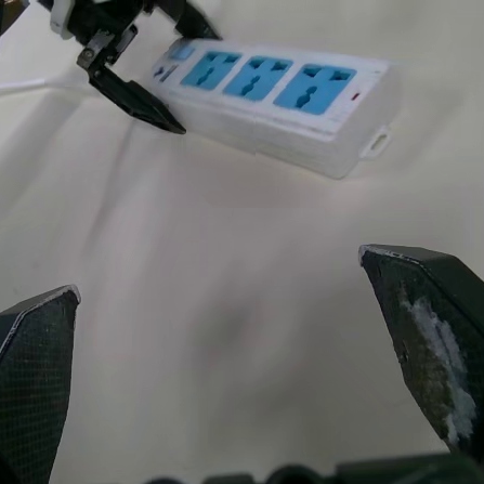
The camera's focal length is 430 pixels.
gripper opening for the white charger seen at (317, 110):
5.7 centimeters
